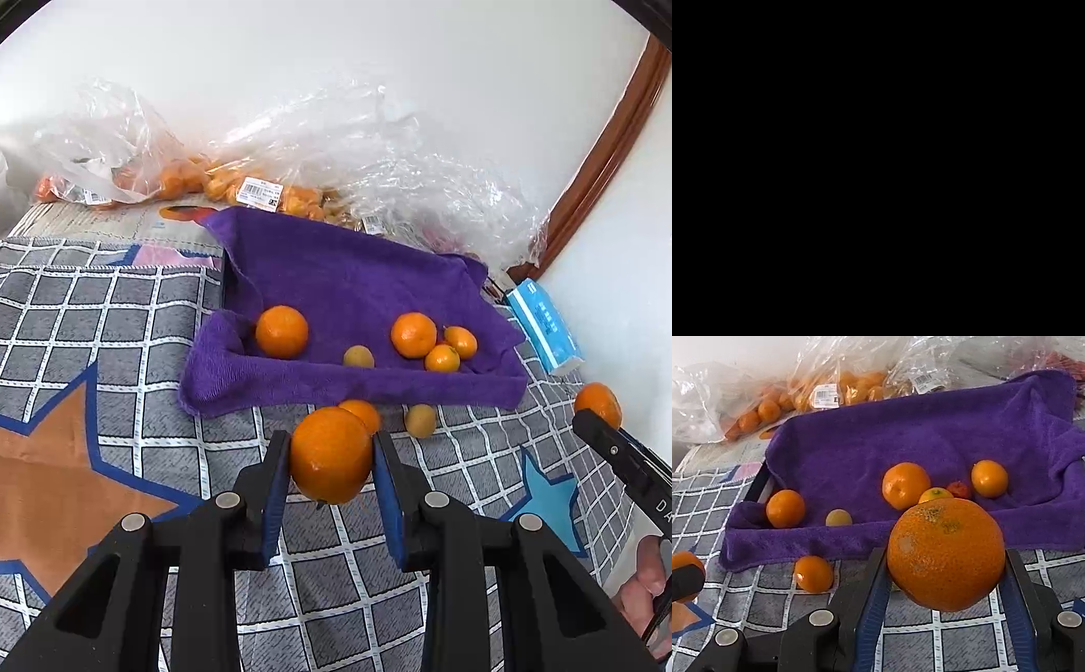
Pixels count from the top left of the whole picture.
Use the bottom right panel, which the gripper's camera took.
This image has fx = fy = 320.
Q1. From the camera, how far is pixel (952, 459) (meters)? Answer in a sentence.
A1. The camera sees pixel (952, 459) at a depth of 0.322m.

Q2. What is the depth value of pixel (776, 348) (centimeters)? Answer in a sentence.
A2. Pixel (776, 348) has a depth from the camera of 53.1cm.

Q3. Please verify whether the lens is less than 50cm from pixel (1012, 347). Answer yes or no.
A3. yes

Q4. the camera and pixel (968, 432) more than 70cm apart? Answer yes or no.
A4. no

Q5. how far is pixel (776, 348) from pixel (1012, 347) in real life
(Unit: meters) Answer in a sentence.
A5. distance from pixel (1012, 347) to pixel (776, 348) is roughly 0.417m

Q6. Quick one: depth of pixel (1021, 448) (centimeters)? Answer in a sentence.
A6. Measured from the camera, pixel (1021, 448) is 31.0cm away.

